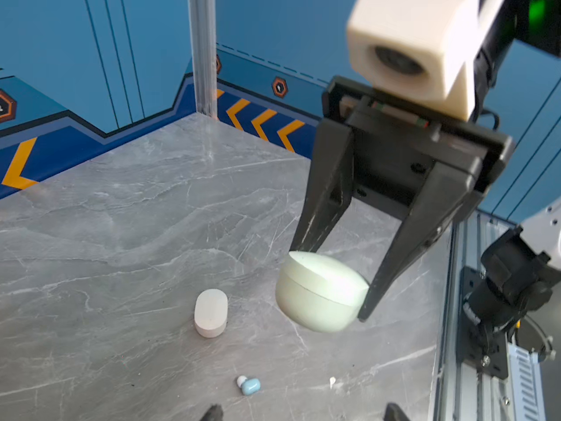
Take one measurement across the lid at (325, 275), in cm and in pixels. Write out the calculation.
Physical size ≈ 3.9 cm
Edge pixels: (287, 257), (365, 295)
Size in pixels = √((365 - 287)² + (295 - 257)²) = 87 px
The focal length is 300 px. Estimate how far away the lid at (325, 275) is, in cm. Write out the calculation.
Distance from the camera = focal length · physical size / size in pixels = 300 · 3.9 / 87 = 13.4 cm
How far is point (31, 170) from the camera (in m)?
0.526
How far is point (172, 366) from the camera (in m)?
0.349
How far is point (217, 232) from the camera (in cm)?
51.0
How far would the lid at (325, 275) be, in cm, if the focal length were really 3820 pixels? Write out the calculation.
Distance from the camera = focal length · physical size / size in pixels = 3820 · 3.9 / 87 = 171.2 cm
